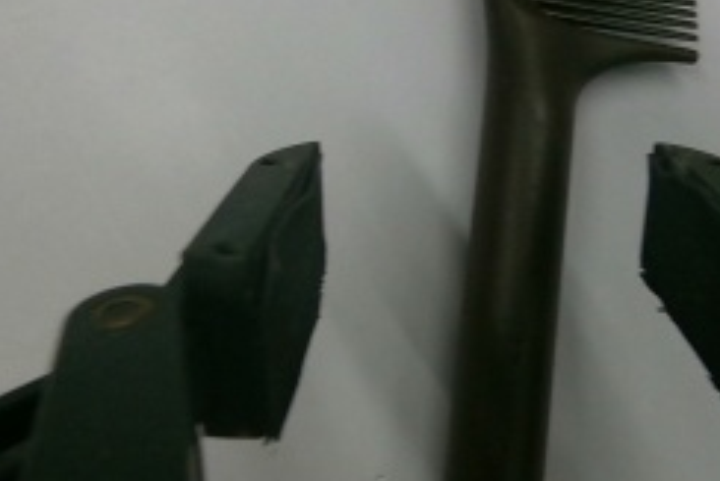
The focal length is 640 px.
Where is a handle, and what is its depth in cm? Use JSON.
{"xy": [500, 396], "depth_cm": 11.7}
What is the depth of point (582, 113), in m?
0.140
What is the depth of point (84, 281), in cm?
13.1
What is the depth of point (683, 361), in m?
0.135
